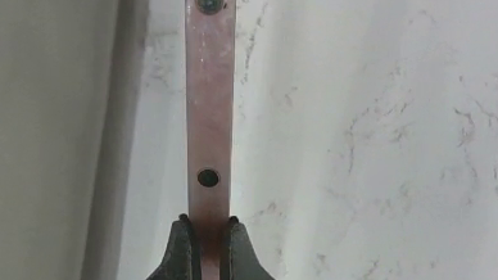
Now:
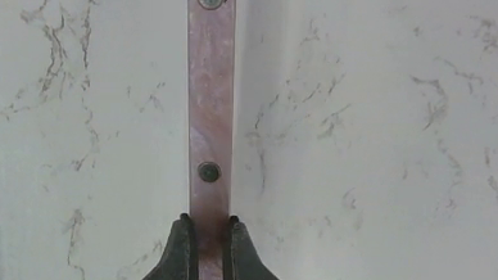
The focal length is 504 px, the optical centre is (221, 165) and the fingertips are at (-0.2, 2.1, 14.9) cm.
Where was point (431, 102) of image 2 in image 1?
[465, 128]
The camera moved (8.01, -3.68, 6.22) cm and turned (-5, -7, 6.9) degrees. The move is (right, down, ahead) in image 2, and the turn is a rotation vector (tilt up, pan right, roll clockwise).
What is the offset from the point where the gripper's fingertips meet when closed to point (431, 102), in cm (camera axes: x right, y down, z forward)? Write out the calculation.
Same point in image 1: (465, 128)
Lens distortion: small
With the camera's turn undone = (465, 128) rotated by (5, 7, -6.9) degrees = (540, 44)
Disparity in x = 540 - 431 = 109 px
Pixels from centre = 540 - 221 = 319 px
Depth = (focal length * move right - pixels from centre * move ahead) / disparity = (504 * 8.01 - 319 * 6.22) / 109 = (4037.04 - 1984.18) / 109 = 2052.86 / 109 = 18.8 cm
Right of the camera = (x - centre x) * depth / focal length = (431 - 221) * 18.8 / 504 = 7.8 cm
Down from the camera = (y - centre y) * depth / focal length = (102 - 165) * 18.8 / 504 = -2.4 cm
From the fingertips = (right, down, depth) - fingertips = (7.8, -2.4, 18.8) - (-0.2, 2.1, 14.9) = (8.0, -4.5, 3.9) cm
Between the fingers? no
